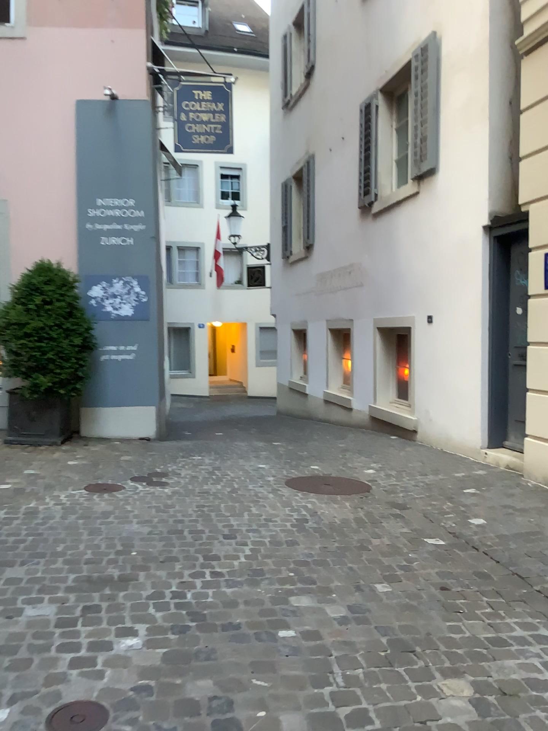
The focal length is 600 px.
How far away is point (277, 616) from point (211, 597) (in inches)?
13.0

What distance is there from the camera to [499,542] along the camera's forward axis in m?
3.53

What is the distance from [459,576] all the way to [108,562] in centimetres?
176

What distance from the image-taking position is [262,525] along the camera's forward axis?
148 inches

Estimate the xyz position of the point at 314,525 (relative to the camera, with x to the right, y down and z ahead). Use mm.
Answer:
(258, 1051, 3783)

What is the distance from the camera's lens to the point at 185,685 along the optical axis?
6.67 ft

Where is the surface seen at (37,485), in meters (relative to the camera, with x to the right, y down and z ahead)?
(-1.76, 0.95, 4.51)

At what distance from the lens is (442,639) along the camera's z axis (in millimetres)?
2420

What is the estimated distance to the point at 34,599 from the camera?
2.60m

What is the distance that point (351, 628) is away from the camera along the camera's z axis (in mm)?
2477

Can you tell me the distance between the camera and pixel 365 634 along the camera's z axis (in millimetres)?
2436

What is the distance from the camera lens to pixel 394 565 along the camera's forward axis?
315 cm

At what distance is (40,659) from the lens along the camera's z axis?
84.4 inches

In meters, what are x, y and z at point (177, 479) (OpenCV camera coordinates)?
(-0.78, 0.99, 4.91)
